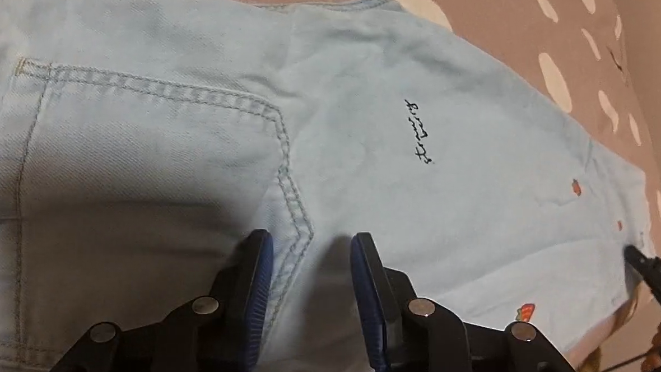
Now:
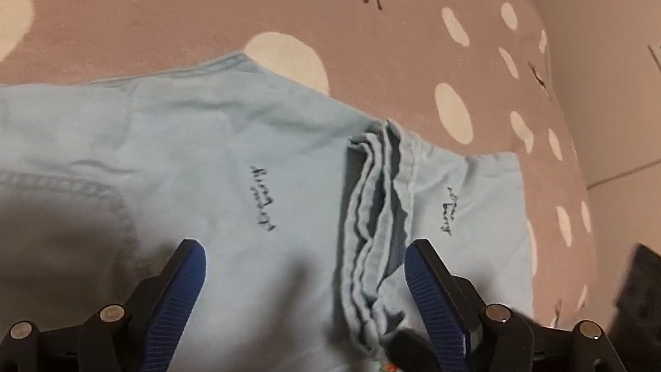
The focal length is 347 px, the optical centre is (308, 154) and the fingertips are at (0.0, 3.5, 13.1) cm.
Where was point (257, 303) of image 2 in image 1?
[415, 236]
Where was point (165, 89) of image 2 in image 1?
[319, 17]
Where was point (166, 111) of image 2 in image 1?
[321, 39]
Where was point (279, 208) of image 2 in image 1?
[432, 142]
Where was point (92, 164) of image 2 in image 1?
[261, 81]
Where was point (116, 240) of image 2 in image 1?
[274, 166]
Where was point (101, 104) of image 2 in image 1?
[265, 22]
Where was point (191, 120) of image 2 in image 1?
[346, 50]
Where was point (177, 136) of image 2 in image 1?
[334, 64]
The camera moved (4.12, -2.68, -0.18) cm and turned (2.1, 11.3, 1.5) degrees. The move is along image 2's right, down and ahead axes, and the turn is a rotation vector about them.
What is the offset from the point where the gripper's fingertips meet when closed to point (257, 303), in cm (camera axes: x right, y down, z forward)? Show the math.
In image 1: (415, 236)
Lens distortion: too large to triangulate
Estimated depth ≈ 14.7 cm
Right of the camera ≈ -2.3 cm
Down from the camera ≈ 6.8 cm
From the fingertips = (right, down, depth) - fingertips = (-2.3, 6.8, 14.7) - (0.0, 3.5, 13.1) = (-2.3, 3.3, 1.6) cm
Between the fingers? no
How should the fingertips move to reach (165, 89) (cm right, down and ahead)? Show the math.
In image 1: (319, 17)
Lens distortion: too large to triangulate
Estimated depth ≈ 15.3 cm
Right of the camera ≈ -6.8 cm
Down from the camera ≈ -3.1 cm
From the fingertips = (right, down, depth) - fingertips = (-6.8, -3.1, 15.3) - (0.0, 3.5, 13.1) = (-6.8, -6.6, 2.2) cm
Between the fingers? no
